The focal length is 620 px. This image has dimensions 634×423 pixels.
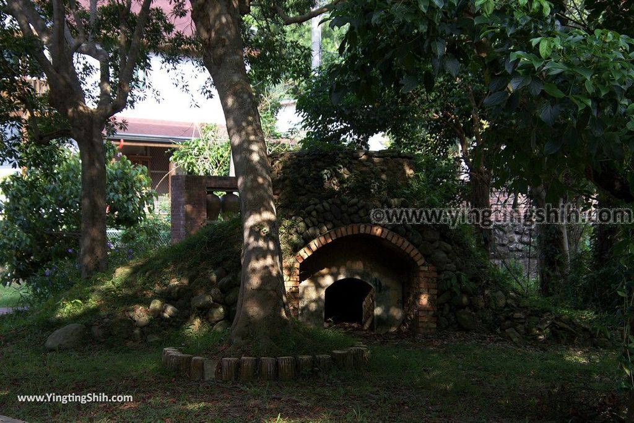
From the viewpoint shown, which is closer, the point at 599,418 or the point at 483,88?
the point at 599,418

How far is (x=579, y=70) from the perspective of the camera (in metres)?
3.46

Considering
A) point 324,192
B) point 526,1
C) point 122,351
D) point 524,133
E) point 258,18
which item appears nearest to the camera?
point 526,1

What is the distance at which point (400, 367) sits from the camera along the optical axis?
7273 mm

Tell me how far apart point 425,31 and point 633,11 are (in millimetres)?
1777

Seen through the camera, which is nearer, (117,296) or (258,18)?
(117,296)

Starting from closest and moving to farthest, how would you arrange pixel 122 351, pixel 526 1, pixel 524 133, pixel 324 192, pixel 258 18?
pixel 526 1, pixel 524 133, pixel 122 351, pixel 324 192, pixel 258 18

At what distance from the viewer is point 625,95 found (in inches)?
159

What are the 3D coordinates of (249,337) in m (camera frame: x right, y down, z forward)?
(-0.74, 1.38, 6.83)

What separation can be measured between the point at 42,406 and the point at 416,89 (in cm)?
880

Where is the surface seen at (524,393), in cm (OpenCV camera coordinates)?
(208, 183, 626)

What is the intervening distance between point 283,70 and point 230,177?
2204mm

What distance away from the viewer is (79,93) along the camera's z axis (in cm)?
973

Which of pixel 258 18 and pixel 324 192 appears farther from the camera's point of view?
pixel 258 18

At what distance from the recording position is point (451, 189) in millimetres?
10914

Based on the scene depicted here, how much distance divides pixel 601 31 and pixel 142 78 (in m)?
11.4

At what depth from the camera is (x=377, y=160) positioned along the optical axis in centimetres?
1024

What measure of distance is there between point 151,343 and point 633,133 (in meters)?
6.54

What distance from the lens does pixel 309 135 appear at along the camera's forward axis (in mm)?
13312

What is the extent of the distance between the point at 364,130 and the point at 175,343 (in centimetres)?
647

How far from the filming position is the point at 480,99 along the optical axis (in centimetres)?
1187

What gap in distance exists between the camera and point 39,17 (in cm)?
964

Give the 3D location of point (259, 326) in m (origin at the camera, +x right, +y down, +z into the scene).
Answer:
(-0.64, 1.27, 6.84)
